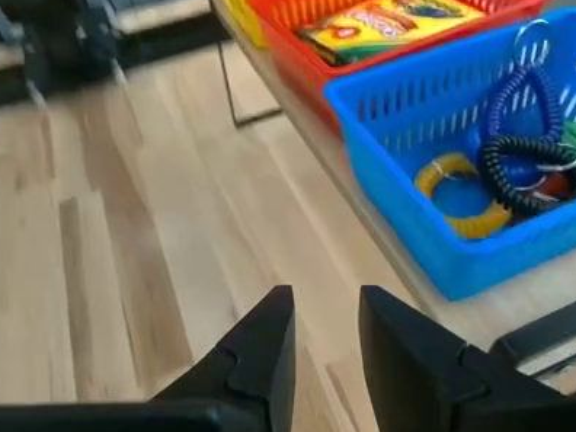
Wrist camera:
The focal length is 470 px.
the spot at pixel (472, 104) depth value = 25.4 centimetres
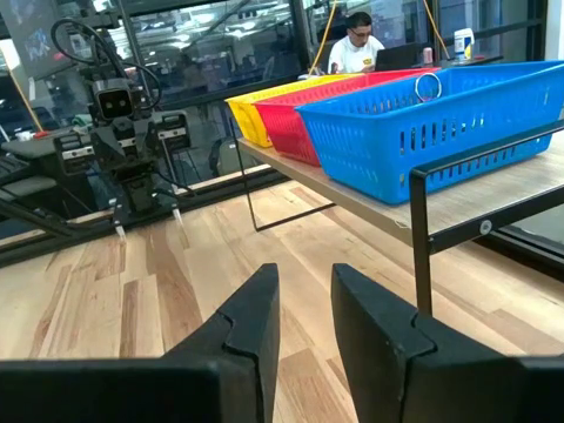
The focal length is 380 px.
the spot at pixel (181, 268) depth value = 52.8 centimetres
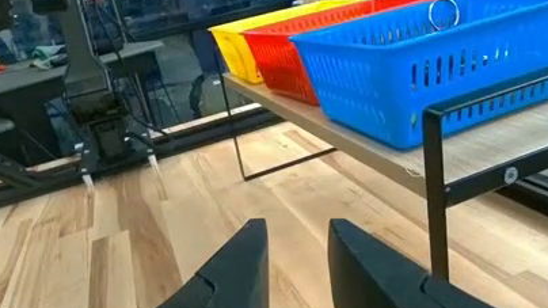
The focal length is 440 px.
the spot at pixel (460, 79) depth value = 21.5 centimetres
